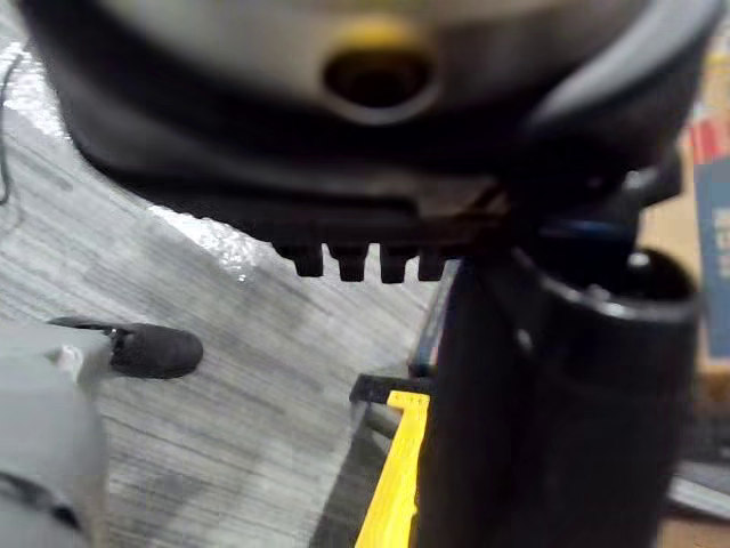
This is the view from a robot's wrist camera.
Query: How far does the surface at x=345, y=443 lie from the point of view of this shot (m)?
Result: Roughly 0.733 metres from the viewpoint.
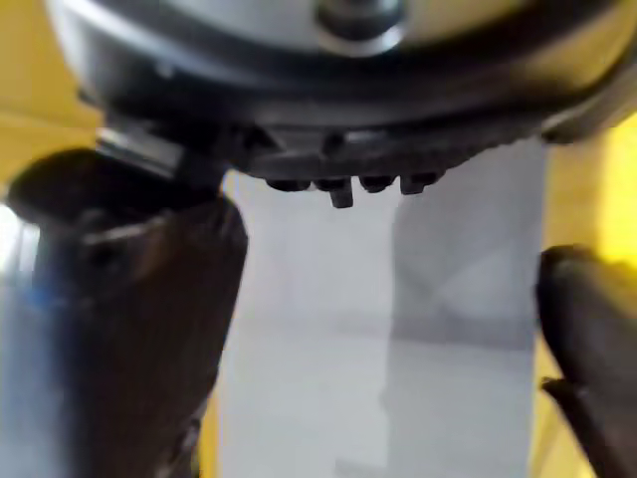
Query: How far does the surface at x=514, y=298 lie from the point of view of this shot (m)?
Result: Roughly 0.133 metres from the viewpoint.
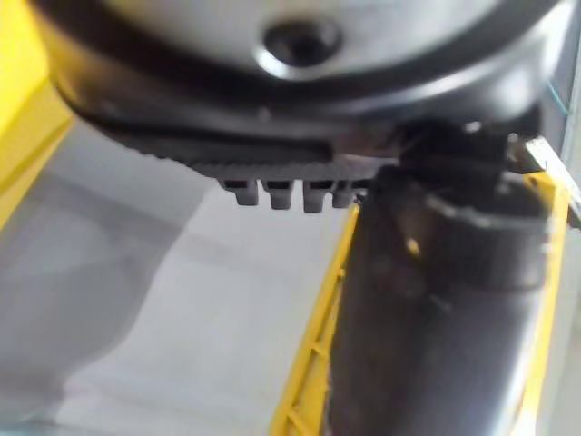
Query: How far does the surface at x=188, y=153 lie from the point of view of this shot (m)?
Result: Roughly 0.063 metres from the viewpoint.
